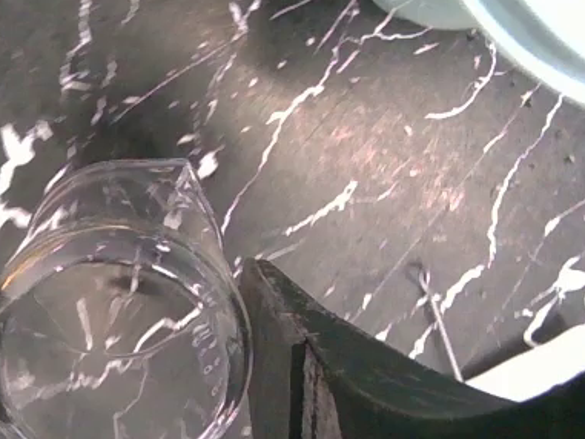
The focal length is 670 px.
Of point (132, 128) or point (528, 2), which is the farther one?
point (132, 128)

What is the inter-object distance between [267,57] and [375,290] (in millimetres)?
84

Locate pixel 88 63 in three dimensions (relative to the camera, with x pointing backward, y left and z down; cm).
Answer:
(-20.3, 6.5, -5.0)

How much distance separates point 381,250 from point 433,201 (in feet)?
0.07

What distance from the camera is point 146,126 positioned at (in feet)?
0.69

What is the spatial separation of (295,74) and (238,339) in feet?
0.37

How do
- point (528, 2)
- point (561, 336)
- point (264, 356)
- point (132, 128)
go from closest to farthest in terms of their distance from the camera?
point (528, 2)
point (264, 356)
point (132, 128)
point (561, 336)

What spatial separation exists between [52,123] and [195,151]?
48mm

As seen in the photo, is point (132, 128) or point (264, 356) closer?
point (264, 356)

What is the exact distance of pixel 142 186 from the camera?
0.17 meters

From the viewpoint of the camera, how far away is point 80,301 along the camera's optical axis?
11.3 cm

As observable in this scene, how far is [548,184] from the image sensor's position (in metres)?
0.23

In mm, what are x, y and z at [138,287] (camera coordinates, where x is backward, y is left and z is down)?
(-114, 27, 12)

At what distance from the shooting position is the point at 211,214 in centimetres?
21.3

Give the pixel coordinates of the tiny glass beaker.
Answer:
[114, 350]

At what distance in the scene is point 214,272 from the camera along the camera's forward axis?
12.1cm

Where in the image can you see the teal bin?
[578,17]

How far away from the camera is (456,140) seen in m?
0.23

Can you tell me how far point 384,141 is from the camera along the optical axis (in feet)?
0.73
